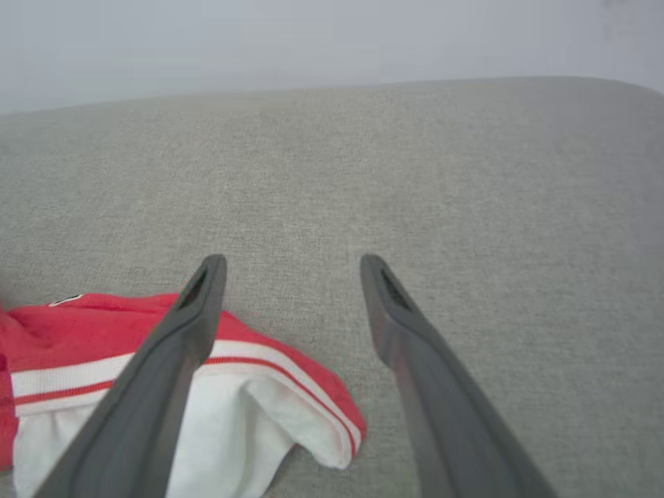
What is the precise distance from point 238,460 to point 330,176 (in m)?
0.192

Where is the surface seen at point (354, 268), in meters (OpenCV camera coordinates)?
(0.013, 0.012, 0.206)

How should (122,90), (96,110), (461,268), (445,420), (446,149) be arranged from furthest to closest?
(122,90), (96,110), (446,149), (461,268), (445,420)

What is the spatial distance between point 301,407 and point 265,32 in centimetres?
51.1

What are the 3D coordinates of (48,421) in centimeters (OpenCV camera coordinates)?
(-11.8, 7.3, 12.5)

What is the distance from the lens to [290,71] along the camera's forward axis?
0.514m

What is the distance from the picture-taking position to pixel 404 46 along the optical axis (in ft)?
1.614

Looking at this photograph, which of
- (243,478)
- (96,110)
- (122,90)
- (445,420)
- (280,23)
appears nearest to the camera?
(445,420)

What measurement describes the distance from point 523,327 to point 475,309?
0.024 metres

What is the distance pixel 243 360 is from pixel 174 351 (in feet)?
0.210

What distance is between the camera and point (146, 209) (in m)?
0.240

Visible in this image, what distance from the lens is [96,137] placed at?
310 millimetres

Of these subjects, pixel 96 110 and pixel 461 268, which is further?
pixel 96 110

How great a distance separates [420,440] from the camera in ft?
0.229

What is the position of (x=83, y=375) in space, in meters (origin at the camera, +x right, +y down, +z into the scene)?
(-0.107, 0.055, 0.132)

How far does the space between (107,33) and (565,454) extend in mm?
678

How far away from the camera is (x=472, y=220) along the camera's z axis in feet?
0.755

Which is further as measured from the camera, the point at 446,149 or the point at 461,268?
the point at 446,149

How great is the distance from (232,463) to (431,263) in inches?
5.83

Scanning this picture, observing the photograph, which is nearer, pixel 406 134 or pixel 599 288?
pixel 599 288

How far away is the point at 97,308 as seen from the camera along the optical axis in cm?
15.9

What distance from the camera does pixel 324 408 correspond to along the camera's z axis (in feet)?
0.448

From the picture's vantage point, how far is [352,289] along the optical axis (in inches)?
7.81
